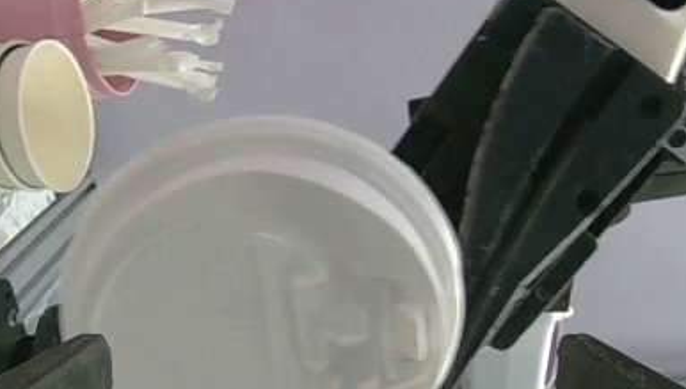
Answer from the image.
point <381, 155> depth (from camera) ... 16.6 cm.
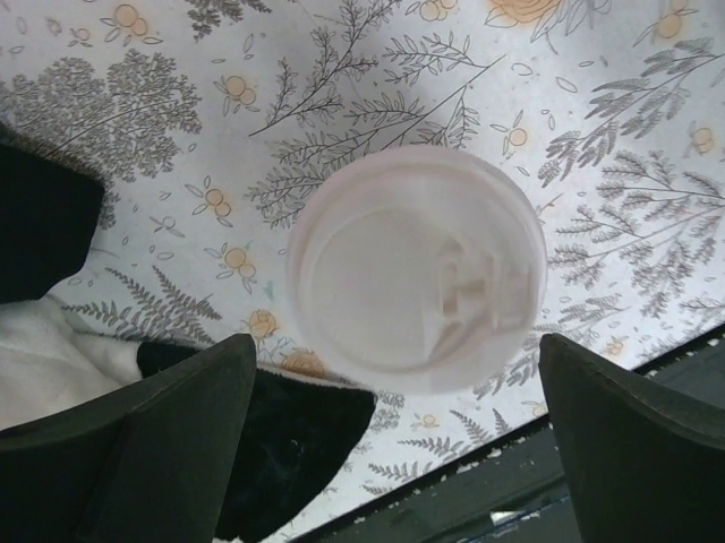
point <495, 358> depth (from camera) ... 16.4 cm.
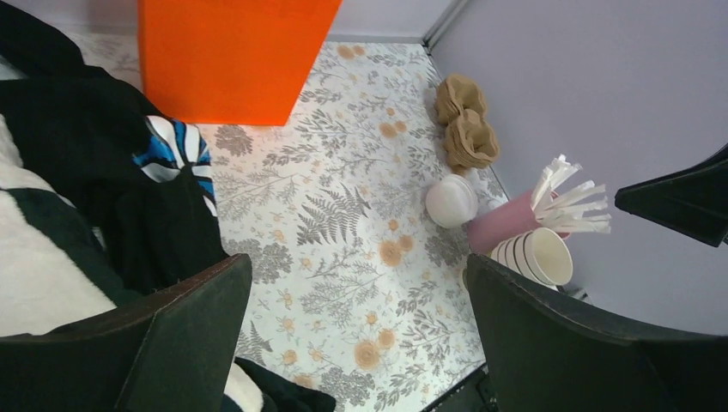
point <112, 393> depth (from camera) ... 6.6 cm.
